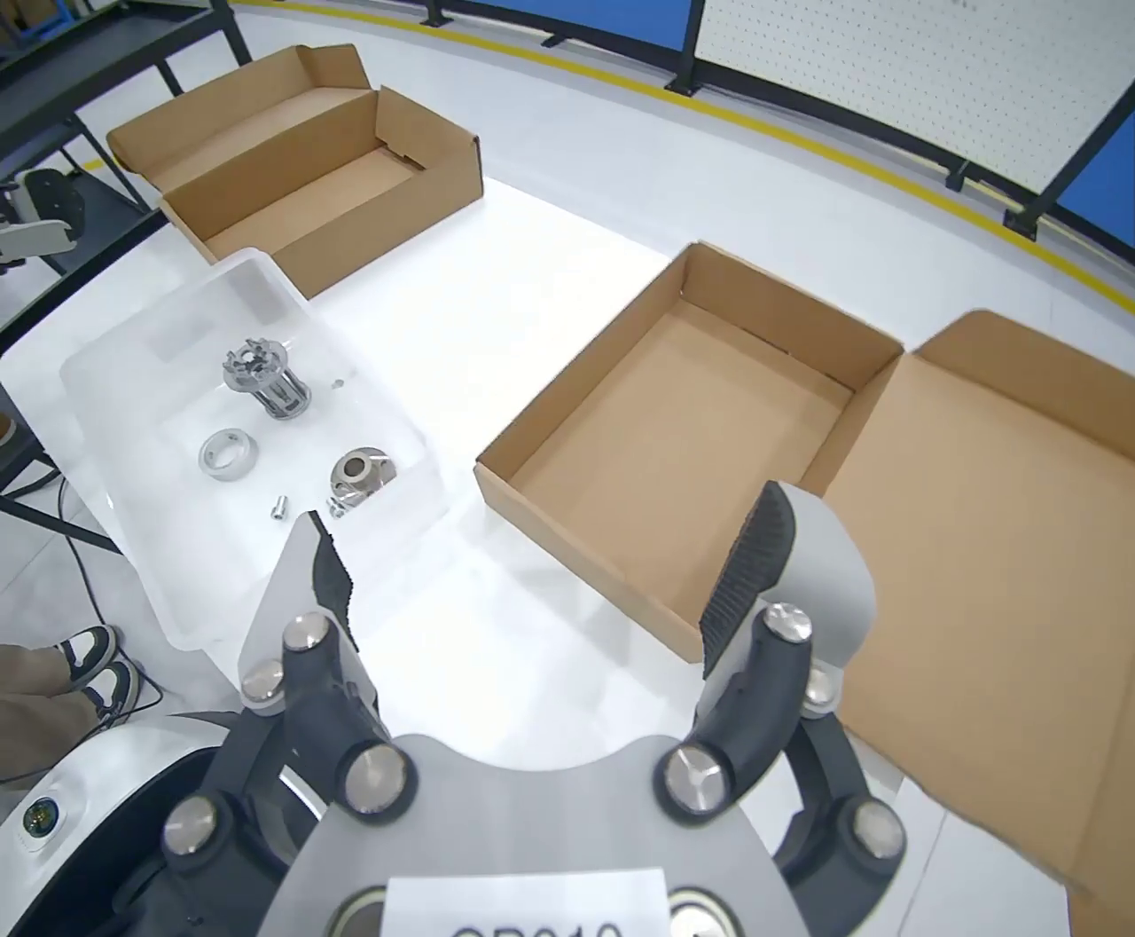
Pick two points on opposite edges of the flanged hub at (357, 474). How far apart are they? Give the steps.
Real size ≈ 5.5 cm
Edge pixels: (331, 495), (385, 454)
Apparent size = √((385 − 331)² + (495 − 454)²) = 68 px
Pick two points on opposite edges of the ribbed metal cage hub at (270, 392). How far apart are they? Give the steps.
Real size ≈ 7.3 cm
Edge pixels: (243, 345), (286, 419)
Apparent size = √((286 − 243)² + (419 − 345)²) = 86 px
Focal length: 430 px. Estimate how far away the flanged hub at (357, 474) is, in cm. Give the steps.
Distance from the camera = focal length × real size ÷ apparent size = 430 × 5.5 ÷ 68 = 34.8 cm
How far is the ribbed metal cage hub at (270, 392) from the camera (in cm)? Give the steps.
Distance from the camera = focal length × real size ÷ apparent size = 430 × 7.3 ÷ 86 = 36.5 cm
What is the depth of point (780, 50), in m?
1.341
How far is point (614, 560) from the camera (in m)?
0.339
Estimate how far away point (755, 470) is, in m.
0.365
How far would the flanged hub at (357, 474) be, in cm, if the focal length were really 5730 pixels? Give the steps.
Distance from the camera = focal length × real size ÷ apparent size = 5730 × 5.5 ÷ 68 = 463.5 cm
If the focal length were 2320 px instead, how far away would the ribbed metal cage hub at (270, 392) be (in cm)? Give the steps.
Distance from the camera = focal length × real size ÷ apparent size = 2320 × 7.3 ÷ 86 = 196.9 cm
